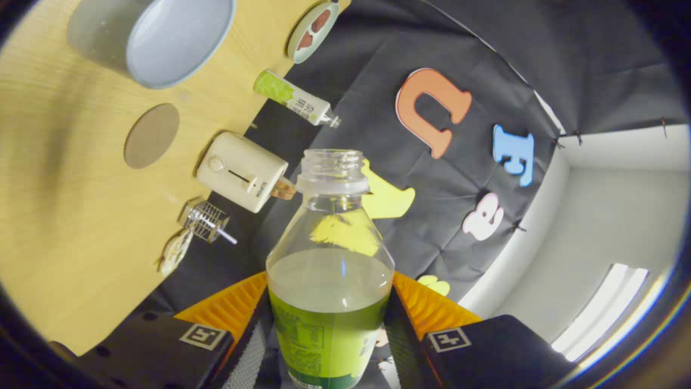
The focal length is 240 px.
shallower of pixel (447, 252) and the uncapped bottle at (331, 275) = the uncapped bottle at (331, 275)
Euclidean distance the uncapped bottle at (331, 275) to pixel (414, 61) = 874 mm
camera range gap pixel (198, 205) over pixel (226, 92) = 162 mm
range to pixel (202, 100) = 358 mm
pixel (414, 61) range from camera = 711 mm
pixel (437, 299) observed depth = 105 mm
